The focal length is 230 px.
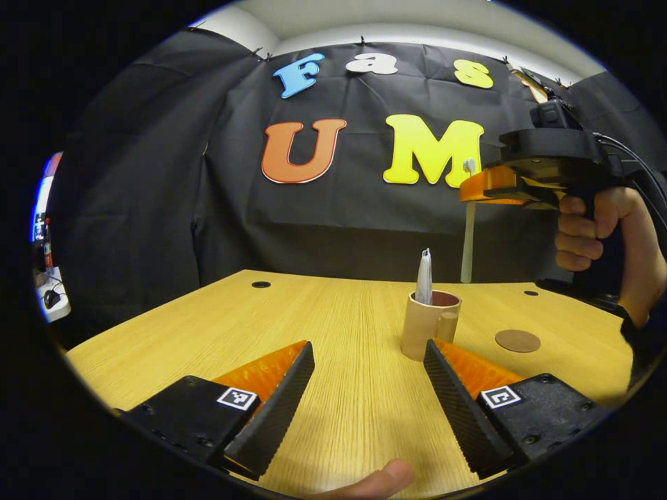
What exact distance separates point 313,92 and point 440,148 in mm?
558

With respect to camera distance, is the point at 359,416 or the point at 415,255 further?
the point at 415,255

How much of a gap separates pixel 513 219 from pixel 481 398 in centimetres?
75.1

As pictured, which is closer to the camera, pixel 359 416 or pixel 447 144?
pixel 359 416

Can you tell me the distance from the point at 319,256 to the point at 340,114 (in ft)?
1.883

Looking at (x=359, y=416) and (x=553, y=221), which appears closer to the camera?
(x=359, y=416)

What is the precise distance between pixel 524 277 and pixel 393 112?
0.818 metres

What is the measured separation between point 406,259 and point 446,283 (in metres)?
0.163

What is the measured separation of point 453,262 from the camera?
2.061 ft

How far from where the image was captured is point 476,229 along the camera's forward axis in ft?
1.934

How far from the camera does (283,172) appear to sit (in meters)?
0.685

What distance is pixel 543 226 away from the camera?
1.699 feet

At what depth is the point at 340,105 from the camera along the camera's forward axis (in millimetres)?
659

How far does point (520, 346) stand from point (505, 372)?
285mm

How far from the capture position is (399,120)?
1.996 feet

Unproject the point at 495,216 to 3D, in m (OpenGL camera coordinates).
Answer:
(0.510, 0.129, -0.567)

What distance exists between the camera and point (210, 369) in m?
0.213

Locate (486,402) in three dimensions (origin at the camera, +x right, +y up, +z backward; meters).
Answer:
(0.056, -0.069, -0.051)

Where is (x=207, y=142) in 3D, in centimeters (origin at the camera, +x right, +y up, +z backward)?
(-50.5, 46.1, -65.5)

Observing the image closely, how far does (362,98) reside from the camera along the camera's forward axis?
640 millimetres

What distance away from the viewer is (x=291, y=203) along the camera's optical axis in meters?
0.686
